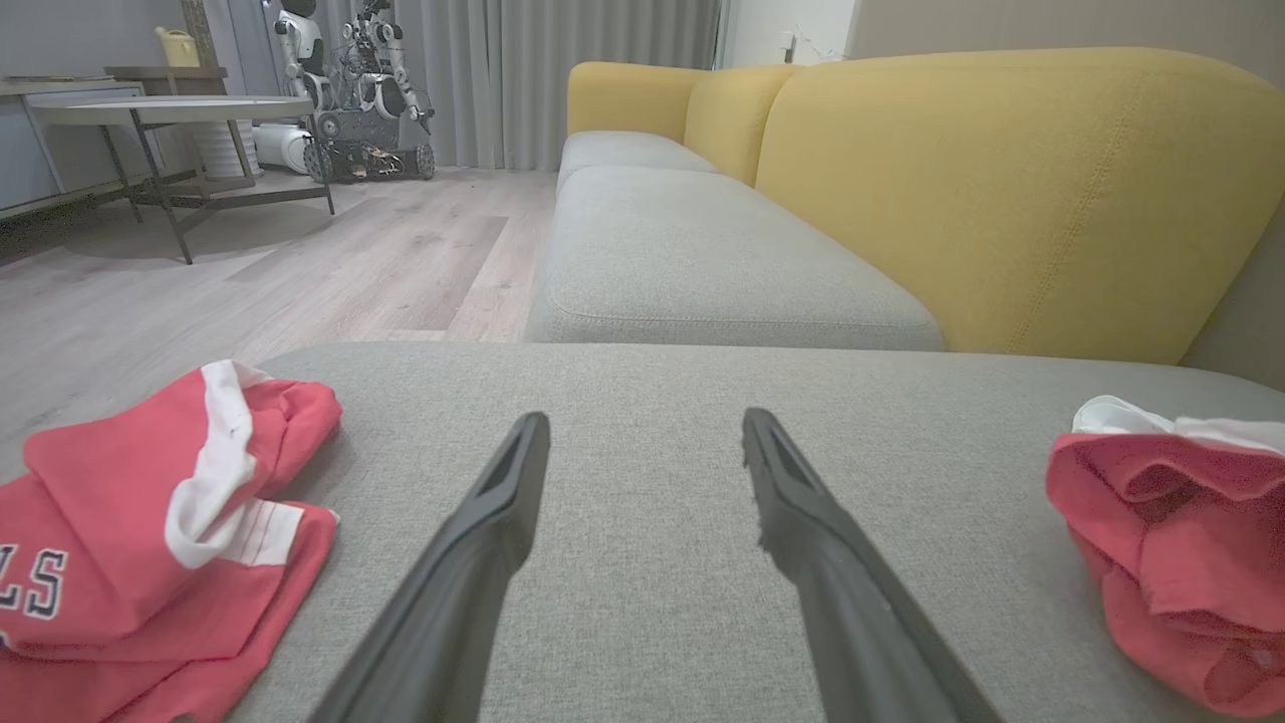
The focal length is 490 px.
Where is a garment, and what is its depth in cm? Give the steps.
Location: (1166, 542)
Endpoints: (1165, 433), (1165, 682)
Apparent span = 682 - 433 = 249 px
True span ~ 9.7 cm
Depth = focal length * true span / apparent span = 490 * 9.7 / 249 = 19.1 cm
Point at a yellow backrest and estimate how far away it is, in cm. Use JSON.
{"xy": [1003, 200], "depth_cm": 61.3}
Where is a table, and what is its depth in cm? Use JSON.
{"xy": [171, 106], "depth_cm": 137.9}
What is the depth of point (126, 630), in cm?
15.6
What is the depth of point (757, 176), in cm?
150.3
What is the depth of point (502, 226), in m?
2.128
